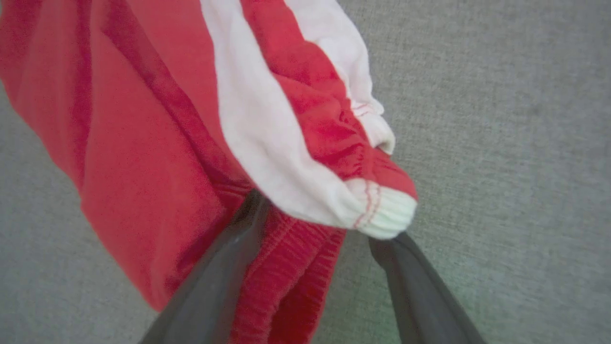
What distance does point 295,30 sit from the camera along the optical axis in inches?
4.20

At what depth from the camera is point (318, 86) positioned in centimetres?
9.7

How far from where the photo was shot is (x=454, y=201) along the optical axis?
9.3 cm

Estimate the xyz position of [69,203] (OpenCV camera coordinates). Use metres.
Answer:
(-0.131, 0.018, 0.125)

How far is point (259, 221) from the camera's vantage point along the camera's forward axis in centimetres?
8.6

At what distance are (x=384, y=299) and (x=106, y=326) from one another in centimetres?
13.7

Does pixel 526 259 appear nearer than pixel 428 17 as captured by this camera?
Yes

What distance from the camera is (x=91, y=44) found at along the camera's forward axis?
0.116 meters

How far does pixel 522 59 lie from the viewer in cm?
9.7

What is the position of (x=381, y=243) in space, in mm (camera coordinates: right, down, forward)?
(26, 25, 80)

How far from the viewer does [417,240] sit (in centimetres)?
9.3

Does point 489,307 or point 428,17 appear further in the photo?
point 428,17

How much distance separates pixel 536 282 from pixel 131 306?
0.574 ft

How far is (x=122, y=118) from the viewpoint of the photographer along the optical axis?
102 millimetres

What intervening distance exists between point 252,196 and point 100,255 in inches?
3.69

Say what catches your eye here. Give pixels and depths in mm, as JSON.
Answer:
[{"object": "waistband", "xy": [287, 272], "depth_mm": 94}]

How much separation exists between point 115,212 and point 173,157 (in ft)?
0.109
